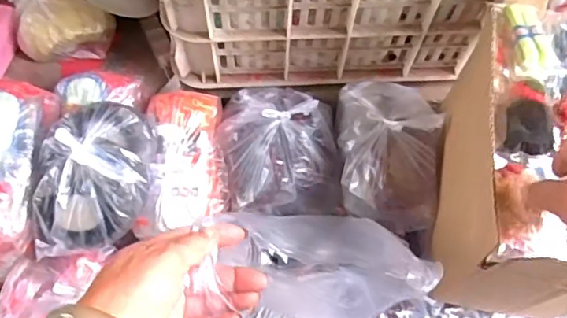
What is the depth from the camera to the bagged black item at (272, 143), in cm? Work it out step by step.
Edge pixels: (280, 87), (280, 214)
Physical span across the line of sight ≈ 14.5 cm
Span in pixels = 214 - 87 = 127 px
Focal length ≈ 560 px
Depth = focal length · physical span / span in pixels = 560 · 14.5 / 127 = 63.9 cm
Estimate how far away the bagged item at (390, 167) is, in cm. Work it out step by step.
Edge pixels: (391, 82), (392, 231)
Physical span across the line of sight ≈ 16.8 cm
Span in pixels = √((392 - 391)² + (231 - 82)²) = 149 px
Depth = focal length · physical span / span in pixels = 560 · 16.8 / 149 = 63.1 cm
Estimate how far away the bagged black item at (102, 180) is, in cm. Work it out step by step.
Edge pixels: (94, 102), (94, 248)
Physical span across the line of sight ≈ 14.8 cm
Span in pixels = 248 - 102 = 146 px
Depth = focal length · physical span / span in pixels = 560 · 14.8 / 146 = 56.8 cm
